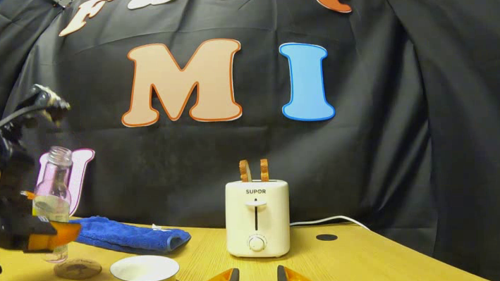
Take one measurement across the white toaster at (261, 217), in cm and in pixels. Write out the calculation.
Physical span ≈ 13.1 cm
Opposite edges: (225, 219), (288, 217)
Apparent span = √((288 − 225)² + (219 − 217)²) = 63 px
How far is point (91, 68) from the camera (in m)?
0.626
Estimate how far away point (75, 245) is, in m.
0.396
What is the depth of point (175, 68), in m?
0.645
